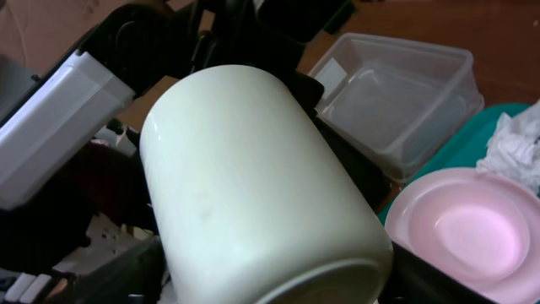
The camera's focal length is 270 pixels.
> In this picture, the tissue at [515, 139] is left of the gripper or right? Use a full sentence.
For alignment with the tissue at [515, 139], the direction of travel is right.
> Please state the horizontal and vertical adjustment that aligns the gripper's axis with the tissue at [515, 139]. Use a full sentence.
The alignment correction needed for the tissue at [515, 139] in gripper coordinates is 314 mm to the right and 59 mm down.
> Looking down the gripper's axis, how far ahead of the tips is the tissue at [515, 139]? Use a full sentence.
To be level with the tissue at [515, 139], the gripper must still advance 251 mm.
